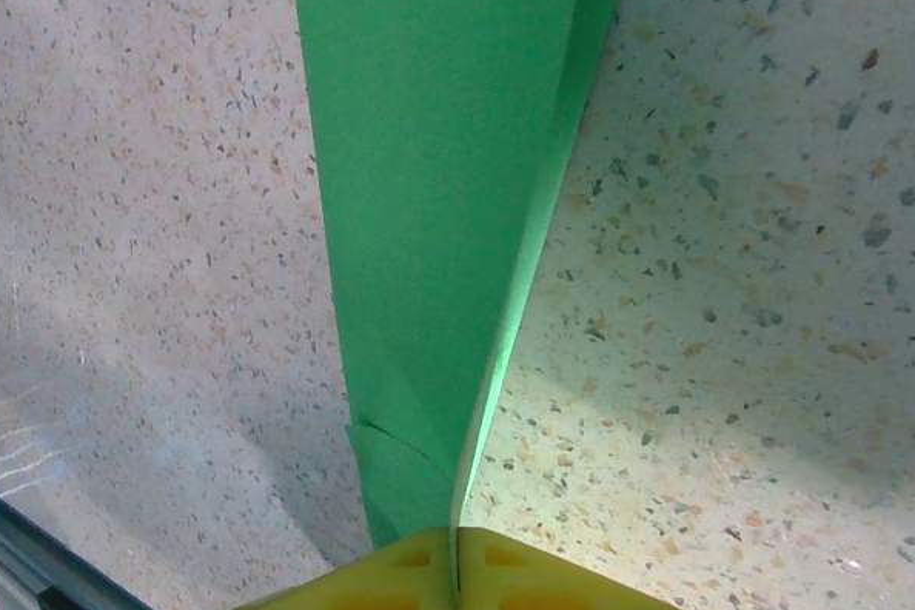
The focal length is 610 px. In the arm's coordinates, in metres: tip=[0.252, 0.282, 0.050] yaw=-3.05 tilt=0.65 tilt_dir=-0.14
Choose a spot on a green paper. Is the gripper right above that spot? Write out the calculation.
Green paper: pixel (450, 71)
Going straight down, the gripper lands at: (577, 453)
Error right in the picture ~ -0.025 m
Error up in the picture ~ 0.074 m
Picture right, in the arm's axes = (cos(yaw), sin(yaw)) = (cos(-3.05), sin(-3.05)) = (-0.996, -0.091)
Picture up, in the arm's axes = (-sin(yaw), cos(yaw)) = (0.091, -0.996)
Move = error right * picture right + error up * picture up = -0.025 * (-0.996, -0.091) + 0.074 * (0.091, -0.996) = (0.032, -0.071) m
Target = tip + move = (0.252, 0.282) + (0.032, -0.071) = (0.284, 0.211) m
Length of the move = sqrt(0.032**2 + (-0.071)**2) = 0.078 m
Lined up (within 0.02 m)? 0.078 >= 0.02, so no
